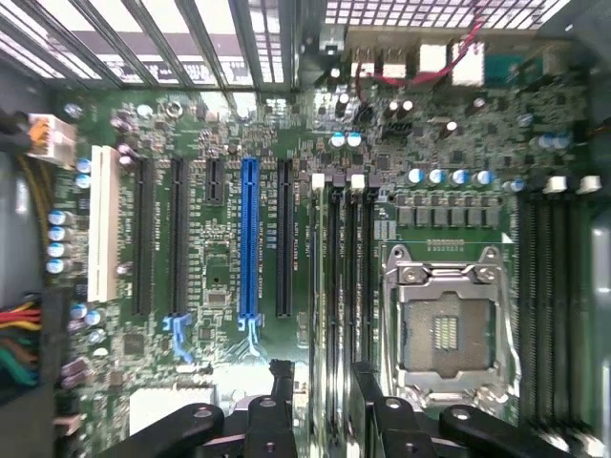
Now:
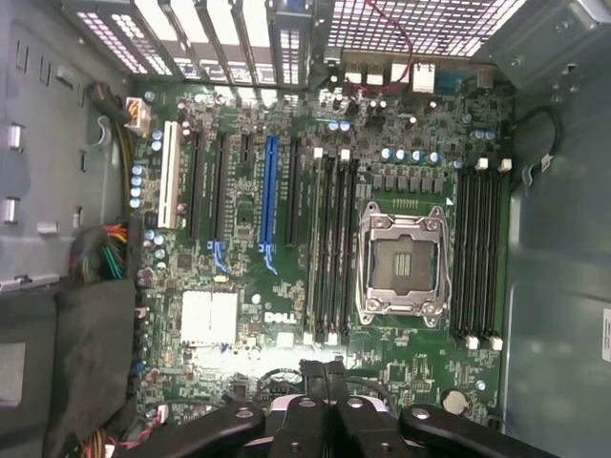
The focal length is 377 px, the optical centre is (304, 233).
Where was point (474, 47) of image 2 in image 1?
[548, 11]
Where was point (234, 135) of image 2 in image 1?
[196, 161]
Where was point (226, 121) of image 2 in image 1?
[185, 141]
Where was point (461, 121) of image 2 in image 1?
[516, 124]
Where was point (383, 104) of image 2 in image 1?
[407, 105]
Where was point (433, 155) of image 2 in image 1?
[483, 174]
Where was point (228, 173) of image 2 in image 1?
[191, 215]
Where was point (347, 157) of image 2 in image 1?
[361, 186]
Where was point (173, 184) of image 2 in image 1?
[109, 236]
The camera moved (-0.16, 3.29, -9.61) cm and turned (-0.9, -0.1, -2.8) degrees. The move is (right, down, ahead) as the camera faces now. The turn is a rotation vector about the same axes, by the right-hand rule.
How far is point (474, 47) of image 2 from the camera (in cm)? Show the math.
Match in image 1: (548, 11)
Lens distortion: small
Corrected for the turn = (548, 11) rotated by (0.9, 0.1, 2.8) degrees = (562, 15)
Parallax in x = 562 - 474 = 88 px
Pixels from centre = 562 - 304 = 258 px
Depth = (focal length * move right - pixels from centre * move ahead) / parallax = (377 * (-0.16) - 258 * (-9.61)) / 88 = (-60.32 - (-2479.38)) / 88 = 2419.06 / 88 = 27.5 cm
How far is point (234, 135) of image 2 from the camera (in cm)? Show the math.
Match in image 1: (196, 161)
Lens distortion: small
Corrected for the turn = (196, 161) rotated by (0.9, 0.1, 2.8) degrees = (200, 150)
Parallax in x = 200 - 234 = -34 px
Pixels from centre = 200 - 304 = -104 px
Depth = (focal length * move right - pixels from centre * move ahead) / parallax = (377 * (-0.16) - (-104) * (-9.61)) / (-34) = (-60.32 - 999.44) / (-34) = -1059.76 / (-34) = 31.2 cm
